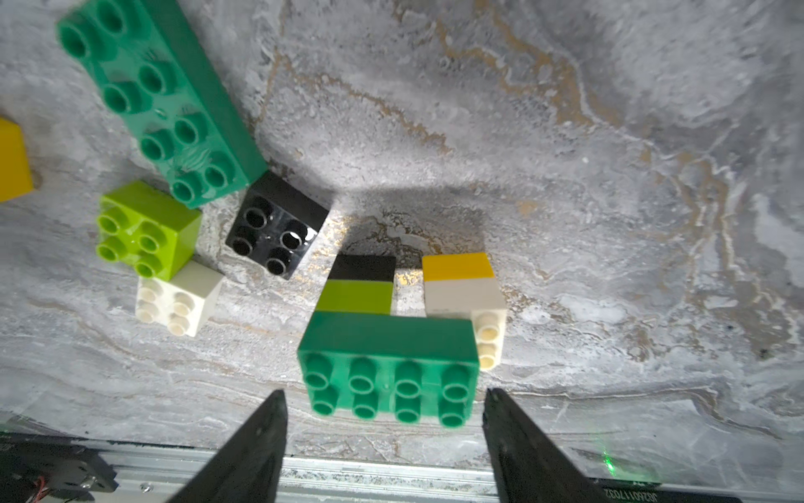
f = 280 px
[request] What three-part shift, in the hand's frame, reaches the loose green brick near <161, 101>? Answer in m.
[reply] left: 0.081, up: 0.086, forward: 0.046
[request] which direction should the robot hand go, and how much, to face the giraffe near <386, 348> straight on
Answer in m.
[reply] left: 0.002, up: 0.014
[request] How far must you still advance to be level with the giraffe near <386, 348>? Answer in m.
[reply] 0.011
